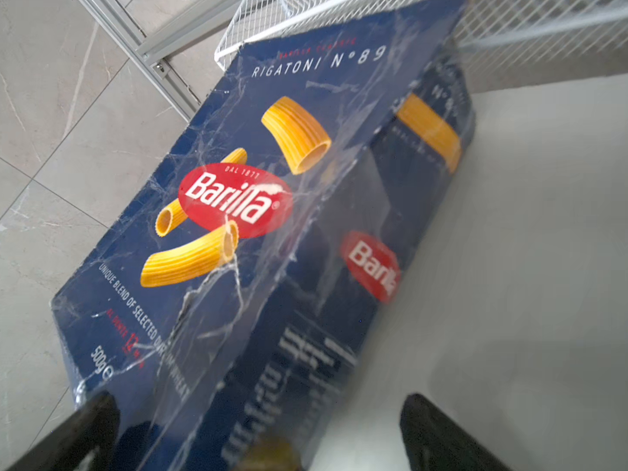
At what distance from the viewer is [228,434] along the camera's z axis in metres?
0.07

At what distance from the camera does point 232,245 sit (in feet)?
0.37

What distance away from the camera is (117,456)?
0.256ft

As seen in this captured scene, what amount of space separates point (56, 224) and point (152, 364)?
0.52m

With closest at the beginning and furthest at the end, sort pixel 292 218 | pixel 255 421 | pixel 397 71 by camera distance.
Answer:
pixel 255 421 < pixel 292 218 < pixel 397 71

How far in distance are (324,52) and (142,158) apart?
0.52 m

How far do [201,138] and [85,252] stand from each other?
482mm

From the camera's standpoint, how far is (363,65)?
0.13 metres

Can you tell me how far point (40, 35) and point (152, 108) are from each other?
0.611 feet

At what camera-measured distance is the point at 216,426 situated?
0.226ft

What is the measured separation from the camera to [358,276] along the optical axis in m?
0.10

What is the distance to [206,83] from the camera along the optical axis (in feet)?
1.72

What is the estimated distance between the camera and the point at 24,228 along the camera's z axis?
40.2 centimetres

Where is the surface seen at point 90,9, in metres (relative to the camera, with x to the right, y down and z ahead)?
(-0.366, -0.350, 0.423)

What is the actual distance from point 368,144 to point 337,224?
28 mm

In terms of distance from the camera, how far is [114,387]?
97mm

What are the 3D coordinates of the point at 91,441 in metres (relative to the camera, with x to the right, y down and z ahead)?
(-0.059, 0.052, 0.067)

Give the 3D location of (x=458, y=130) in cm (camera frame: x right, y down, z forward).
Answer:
(5.7, -4.0, 13.3)

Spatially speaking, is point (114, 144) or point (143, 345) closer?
point (143, 345)

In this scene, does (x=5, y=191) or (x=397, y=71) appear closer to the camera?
(x=397, y=71)

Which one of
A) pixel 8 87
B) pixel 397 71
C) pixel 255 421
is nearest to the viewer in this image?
pixel 255 421

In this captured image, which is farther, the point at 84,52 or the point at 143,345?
the point at 84,52

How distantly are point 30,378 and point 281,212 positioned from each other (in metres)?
0.66
